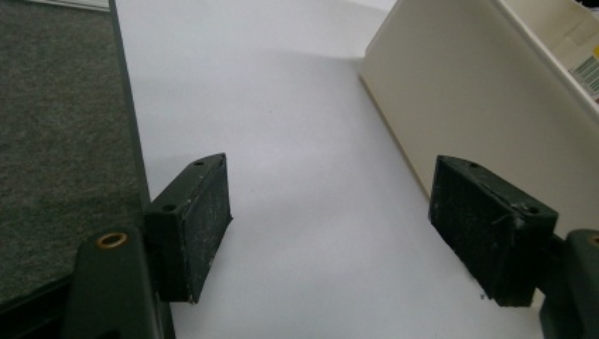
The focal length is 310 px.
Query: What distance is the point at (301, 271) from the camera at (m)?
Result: 0.119 meters.
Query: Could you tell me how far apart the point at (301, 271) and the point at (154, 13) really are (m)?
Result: 0.145 meters.
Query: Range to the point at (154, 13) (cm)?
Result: 15.5 centimeters.
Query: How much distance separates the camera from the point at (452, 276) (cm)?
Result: 15.0 centimeters.
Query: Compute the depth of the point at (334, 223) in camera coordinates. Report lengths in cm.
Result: 13.7 centimeters.
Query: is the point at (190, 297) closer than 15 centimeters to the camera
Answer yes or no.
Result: Yes.
